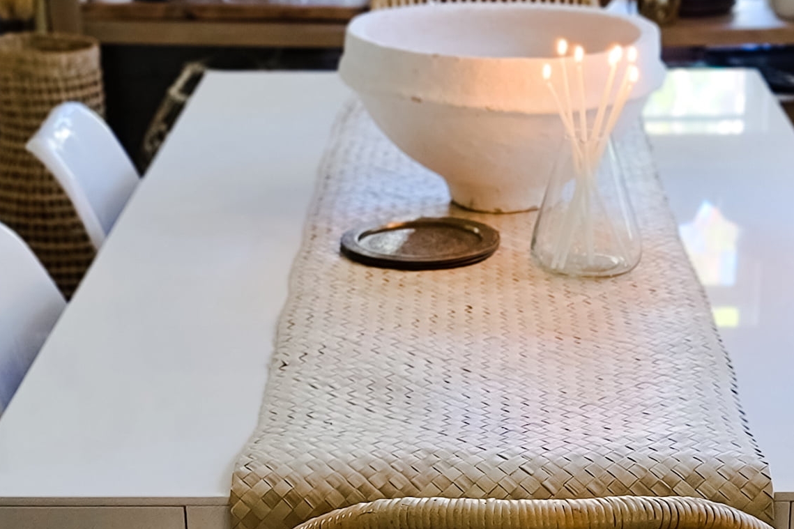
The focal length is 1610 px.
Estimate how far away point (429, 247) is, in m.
1.970
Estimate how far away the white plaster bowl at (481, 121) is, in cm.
198.5
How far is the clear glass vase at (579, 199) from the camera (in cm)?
190.3
